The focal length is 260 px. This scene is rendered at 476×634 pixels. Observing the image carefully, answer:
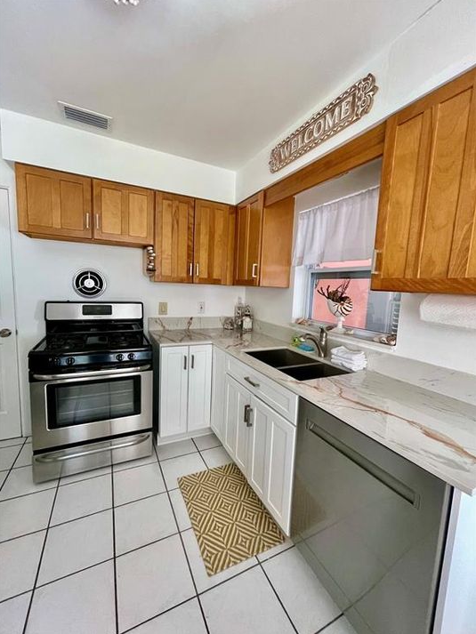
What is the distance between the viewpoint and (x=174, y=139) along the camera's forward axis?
2.06 m

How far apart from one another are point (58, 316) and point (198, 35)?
2065mm

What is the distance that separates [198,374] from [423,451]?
5.59ft

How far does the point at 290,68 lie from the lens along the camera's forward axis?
136 centimetres

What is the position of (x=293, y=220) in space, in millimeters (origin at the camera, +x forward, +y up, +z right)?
(2323, 852, 484)

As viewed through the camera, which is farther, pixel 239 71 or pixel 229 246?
pixel 229 246

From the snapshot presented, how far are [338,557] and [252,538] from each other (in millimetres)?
577

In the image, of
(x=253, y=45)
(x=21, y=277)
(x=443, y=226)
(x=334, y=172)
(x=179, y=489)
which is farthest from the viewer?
(x=21, y=277)

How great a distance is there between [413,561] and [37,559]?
1686 millimetres

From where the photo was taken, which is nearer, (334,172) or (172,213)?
(334,172)

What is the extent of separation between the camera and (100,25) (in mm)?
1171

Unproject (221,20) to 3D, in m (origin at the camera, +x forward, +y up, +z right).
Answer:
(1.13, 1.27, -0.07)

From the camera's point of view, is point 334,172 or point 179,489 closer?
point 334,172

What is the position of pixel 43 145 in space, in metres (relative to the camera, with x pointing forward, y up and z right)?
(1.88, 1.22, -1.39)

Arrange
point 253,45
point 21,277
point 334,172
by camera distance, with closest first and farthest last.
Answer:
point 253,45 < point 334,172 < point 21,277

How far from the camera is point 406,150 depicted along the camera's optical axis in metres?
1.13

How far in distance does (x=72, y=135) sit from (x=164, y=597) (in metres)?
2.86

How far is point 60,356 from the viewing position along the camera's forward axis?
1.75 metres

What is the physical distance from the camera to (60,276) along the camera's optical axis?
2.27m

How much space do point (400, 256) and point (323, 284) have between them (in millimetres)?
1015

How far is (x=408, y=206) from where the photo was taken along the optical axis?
3.67 ft

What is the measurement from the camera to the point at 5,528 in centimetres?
148

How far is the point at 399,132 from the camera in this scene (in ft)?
3.78
